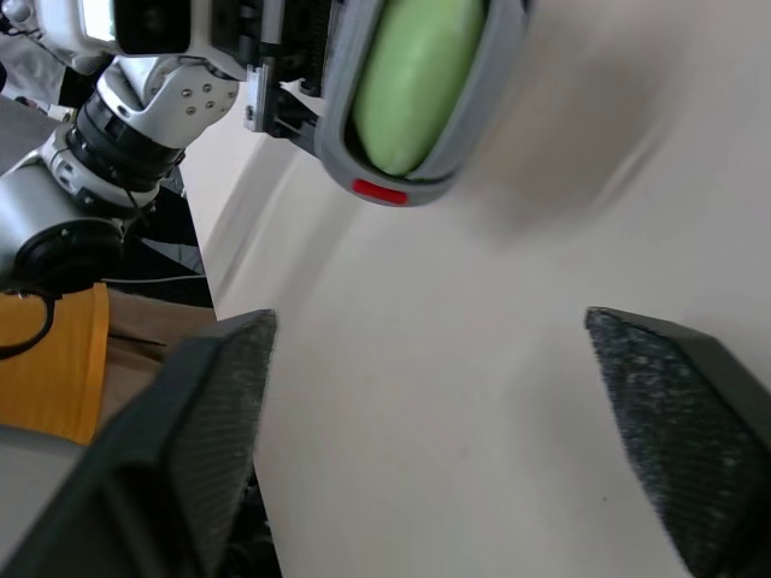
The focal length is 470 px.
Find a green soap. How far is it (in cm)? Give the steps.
Location: (416, 78)
Endpoints: (366, 63), (459, 95)
Apparent span = sqrt((459 - 366)^2 + (95 - 63)^2) = 98 px
Physical span: about 2.5 cm
Depth = focal length * physical span / apparent span = 470 * 2.5 / 98 = 12.0 cm
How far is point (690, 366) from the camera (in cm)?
6.8
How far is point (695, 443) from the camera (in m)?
0.067
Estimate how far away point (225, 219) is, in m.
0.443
